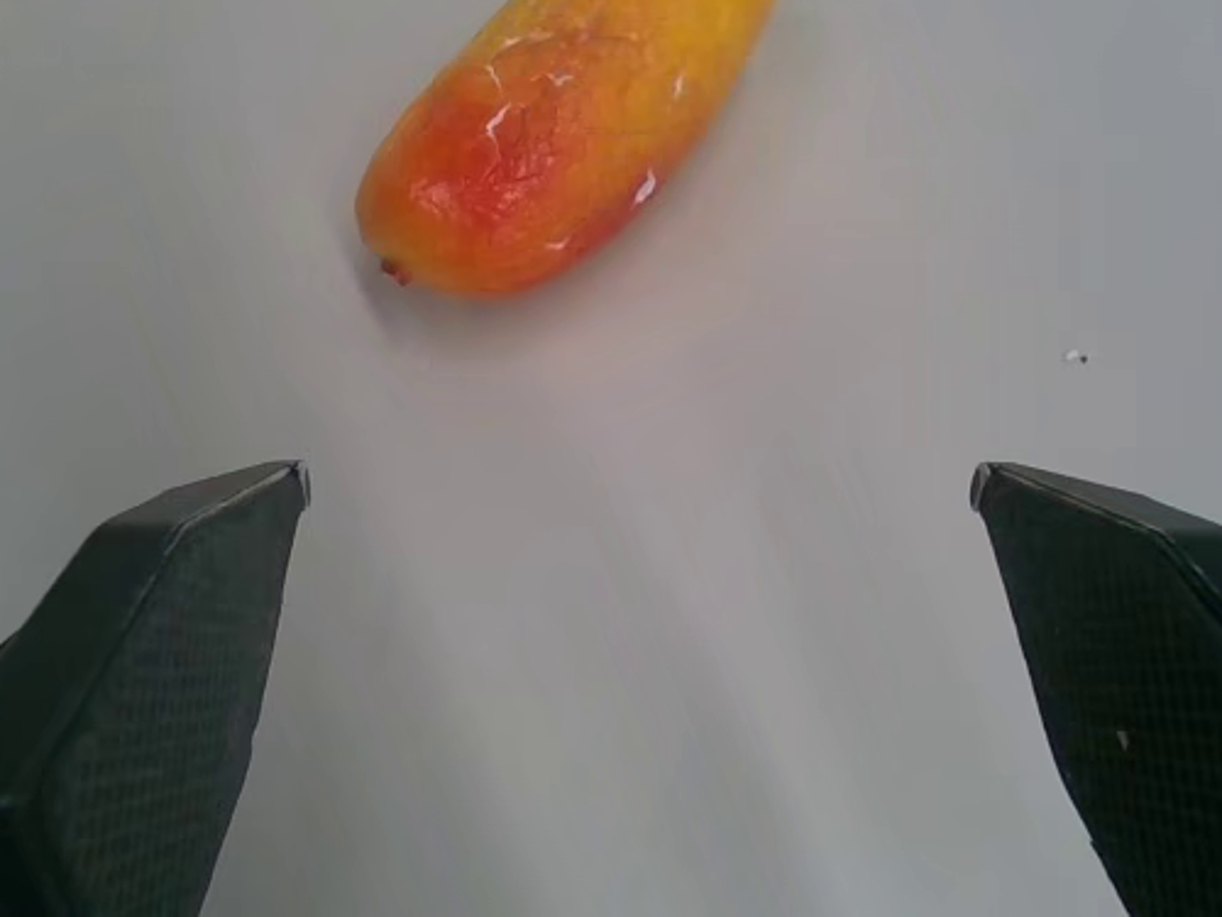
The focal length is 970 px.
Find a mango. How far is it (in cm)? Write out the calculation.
Location: (575, 103)
Edge pixels: (484, 26), (655, 190)
Span in pixels = √((655 − 484)² + (190 − 26)²) = 237 px
Physical span ≈ 5.3 cm
Depth = focal length × physical span / span in pixels = 970 × 5.3 / 237 = 21.7 cm
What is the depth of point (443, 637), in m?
0.20
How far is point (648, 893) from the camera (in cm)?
17.5
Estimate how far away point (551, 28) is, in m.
0.21
